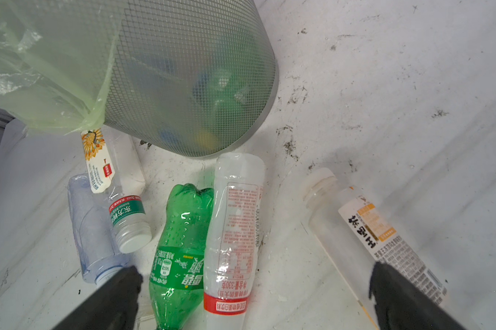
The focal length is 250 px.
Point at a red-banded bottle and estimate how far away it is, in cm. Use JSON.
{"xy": [234, 236], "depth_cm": 24.1}
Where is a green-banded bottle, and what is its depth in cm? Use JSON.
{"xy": [127, 213], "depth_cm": 32.3}
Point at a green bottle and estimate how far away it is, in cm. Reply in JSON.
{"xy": [181, 252], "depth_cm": 25.8}
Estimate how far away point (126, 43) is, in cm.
16.5
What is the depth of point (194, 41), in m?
0.206
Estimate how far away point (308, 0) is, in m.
0.380
